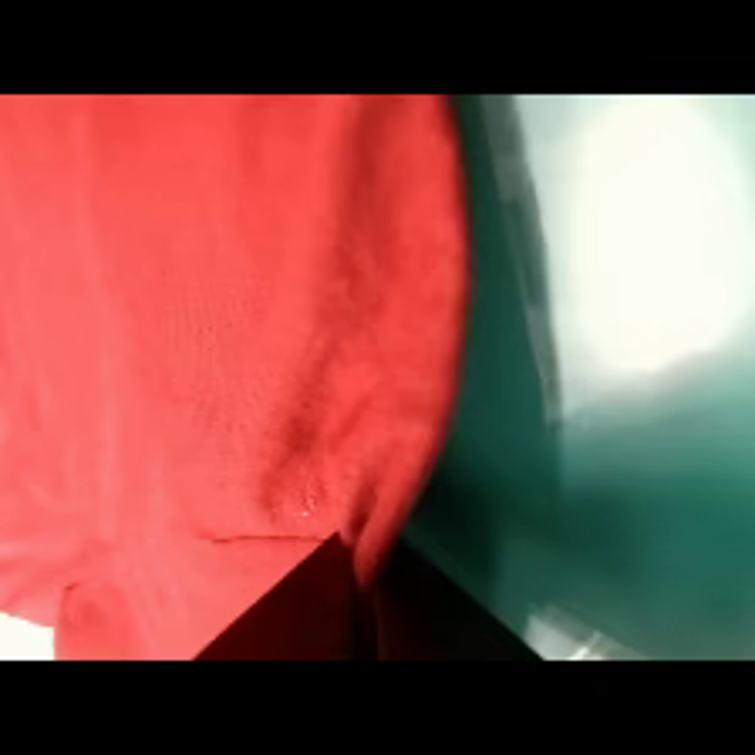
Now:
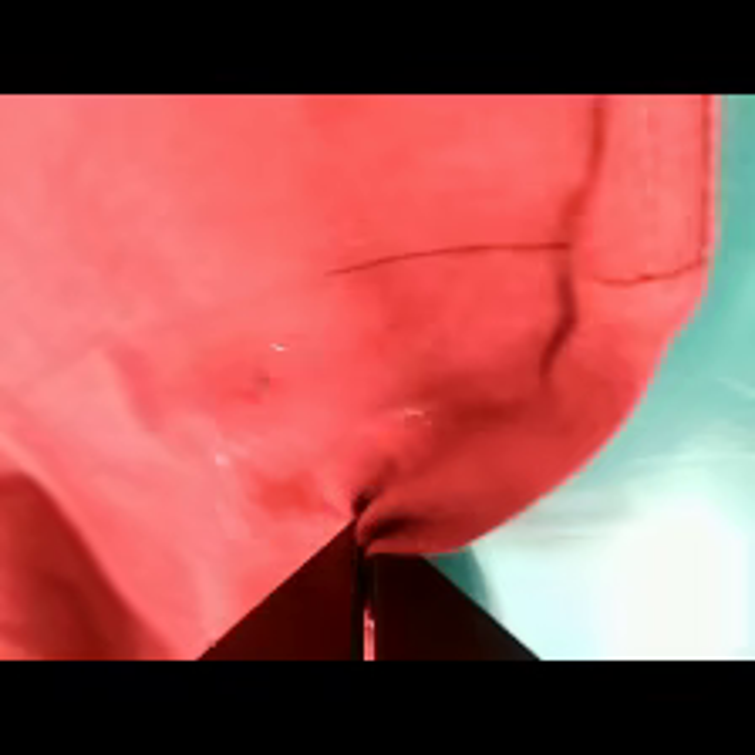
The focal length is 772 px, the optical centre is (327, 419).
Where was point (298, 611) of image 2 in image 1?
on the gripper
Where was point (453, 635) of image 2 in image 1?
on the gripper
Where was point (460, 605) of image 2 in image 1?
on the gripper
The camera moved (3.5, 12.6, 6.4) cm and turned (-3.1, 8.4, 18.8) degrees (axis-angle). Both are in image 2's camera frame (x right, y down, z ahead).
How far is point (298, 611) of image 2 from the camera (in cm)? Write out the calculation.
In image 1: it moves with the camera, so can't triangulate
Depth by eye ~ 12.0 cm
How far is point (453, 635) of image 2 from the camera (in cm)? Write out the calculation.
In image 1: it moves with the camera, so can't triangulate
Depth by eye ~ 11.2 cm
